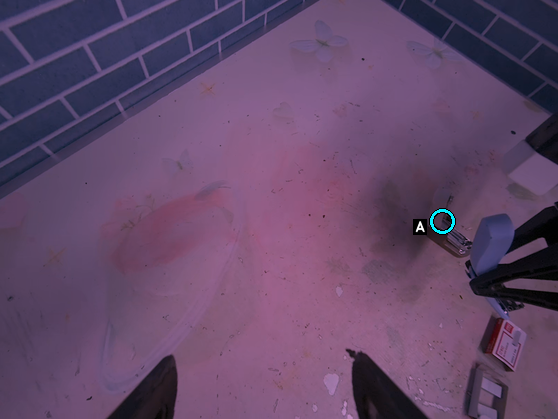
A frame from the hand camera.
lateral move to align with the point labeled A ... Right: 9.9 inches
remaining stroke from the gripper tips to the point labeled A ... 9.1 inches
